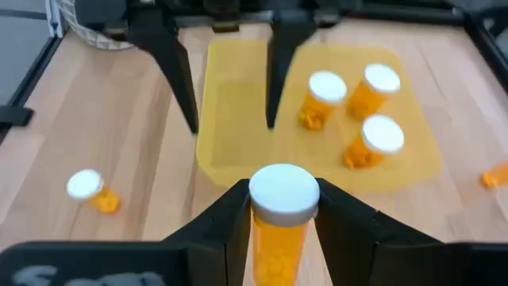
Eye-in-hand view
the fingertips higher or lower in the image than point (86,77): lower
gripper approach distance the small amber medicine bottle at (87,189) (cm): 9.9
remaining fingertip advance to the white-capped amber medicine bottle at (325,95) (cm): 19.8
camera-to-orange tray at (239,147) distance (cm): 32.5
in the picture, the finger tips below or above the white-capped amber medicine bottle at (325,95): below
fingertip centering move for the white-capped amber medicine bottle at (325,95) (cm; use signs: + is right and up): (6.9, 0.5)
